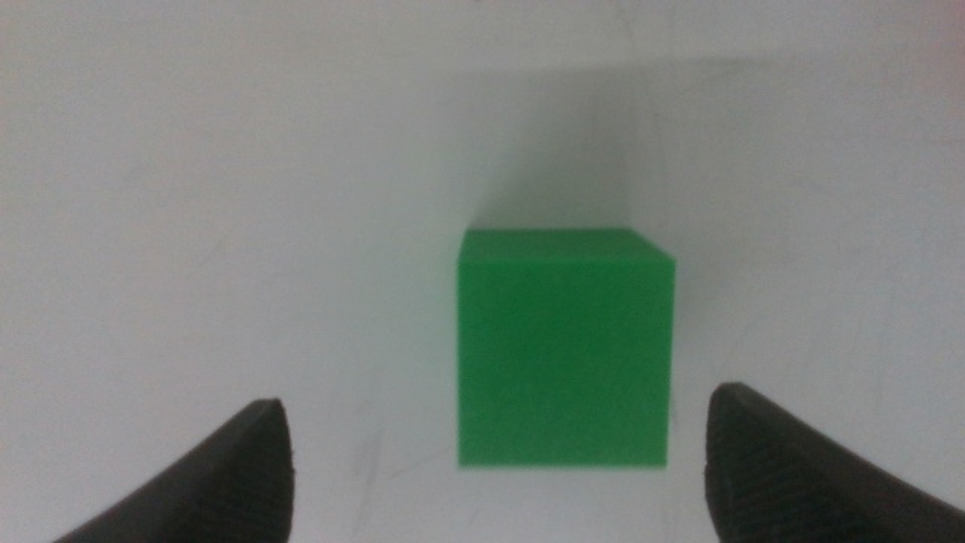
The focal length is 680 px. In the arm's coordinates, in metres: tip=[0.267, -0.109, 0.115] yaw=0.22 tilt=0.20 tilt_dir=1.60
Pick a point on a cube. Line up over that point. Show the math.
Cube: pixel (563, 347)
Going straight down, the gripper lands at: (493, 380)
Gap right in the picture ~ 0.015 m
Gap up in the picture ~ 0.008 m
Picture right, in the arm's axes = (cos(yaw), sin(yaw)) = (cos(0.22), sin(0.22)) = (0.976, 0.218)
Picture up, in the arm's axes = (-sin(yaw), cos(yaw)) = (-0.218, 0.976)
Move = gap right * picture right + gap up * picture up = 0.015 * (0.976, 0.218) + 0.008 * (-0.218, 0.976) = (0.013, 0.011) m
Goal = tip + move = (0.267, -0.109) + (0.013, 0.011) = (0.280, -0.098) m
Length of the move = sqrt(0.013**2 + 0.011**2) = 0.017 m
Lined up before moving (within 0.02 m)? 0.017 < 0.02, so yes
